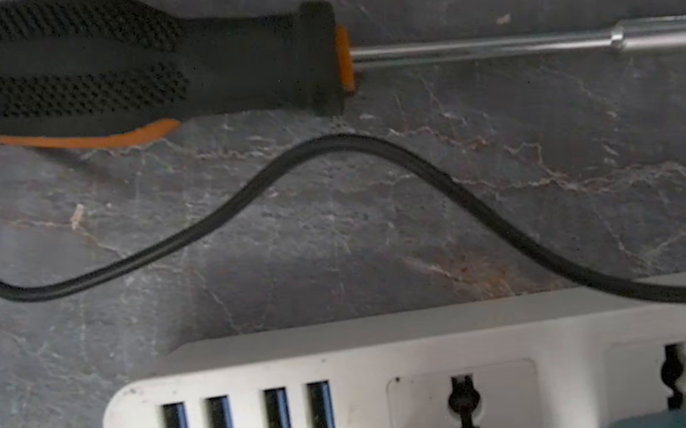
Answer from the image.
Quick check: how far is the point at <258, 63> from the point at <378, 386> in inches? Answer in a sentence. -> Measured point to point, the point at <258, 63> and the point at <378, 386> are 2.8 inches apart.
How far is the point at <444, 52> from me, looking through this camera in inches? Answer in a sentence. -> The distance between the lens and the point at <444, 52> is 5.7 inches.
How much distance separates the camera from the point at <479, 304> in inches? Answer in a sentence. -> The range from the camera to the point at <479, 304> is 5.8 inches.
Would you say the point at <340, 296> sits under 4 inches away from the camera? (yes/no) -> No.
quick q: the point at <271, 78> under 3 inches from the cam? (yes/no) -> No.
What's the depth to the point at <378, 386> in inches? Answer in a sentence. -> Seen from the camera, the point at <378, 386> lies at a depth of 5.1 inches.
